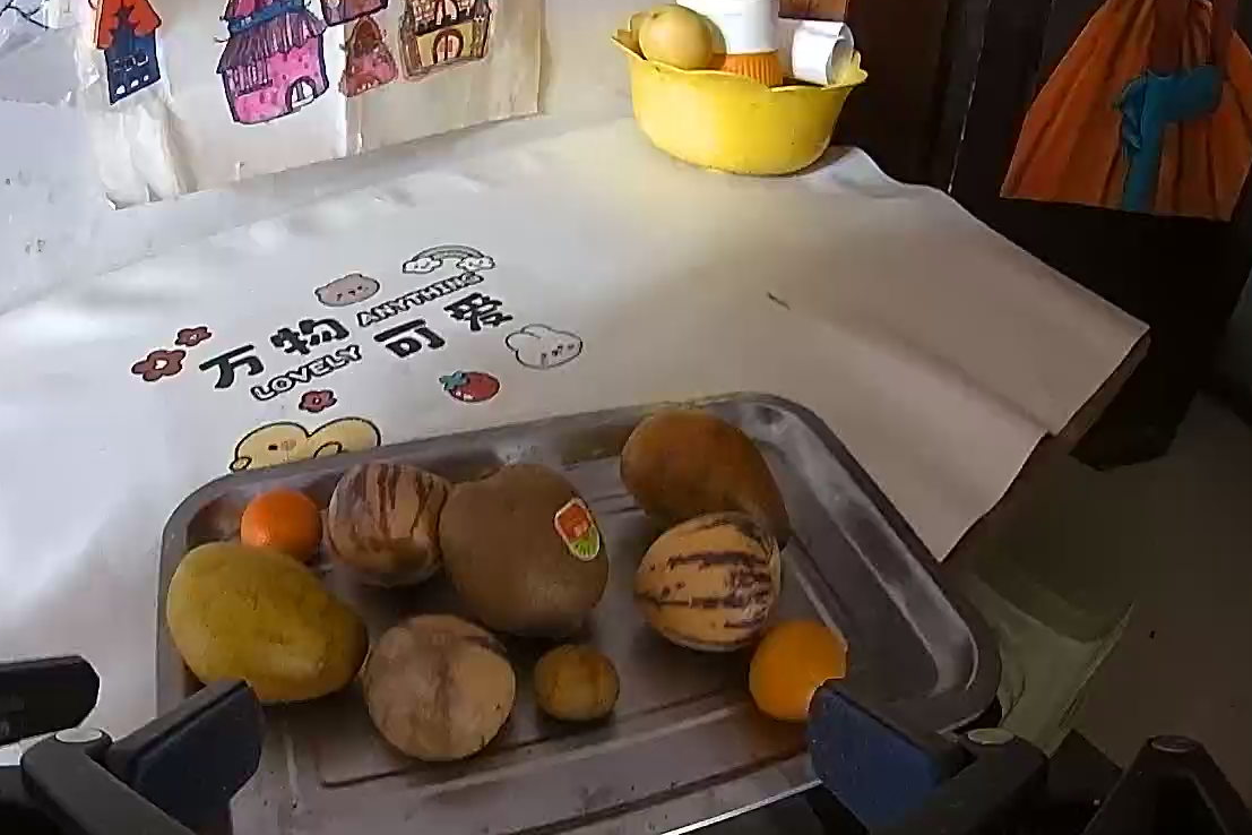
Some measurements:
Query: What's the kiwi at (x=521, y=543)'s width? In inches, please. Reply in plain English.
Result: Width-wise, the kiwi at (x=521, y=543) comes in at 2.2 in.
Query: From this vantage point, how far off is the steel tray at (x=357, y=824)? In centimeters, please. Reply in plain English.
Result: The steel tray at (x=357, y=824) sits 25.7 cm from the camera.
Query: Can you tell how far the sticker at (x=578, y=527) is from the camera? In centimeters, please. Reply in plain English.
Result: The distance from the camera to the sticker at (x=578, y=527) is 29.6 cm.
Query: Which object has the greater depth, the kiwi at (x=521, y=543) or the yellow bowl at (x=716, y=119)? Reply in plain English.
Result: Of the kiwi at (x=521, y=543) and the yellow bowl at (x=716, y=119), the one farther from the camera is the yellow bowl.
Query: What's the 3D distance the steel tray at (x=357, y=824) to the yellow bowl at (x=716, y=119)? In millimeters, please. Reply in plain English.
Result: In the real scene, the steel tray at (x=357, y=824) and the yellow bowl at (x=716, y=119) are separated by 550 mm, point to point.
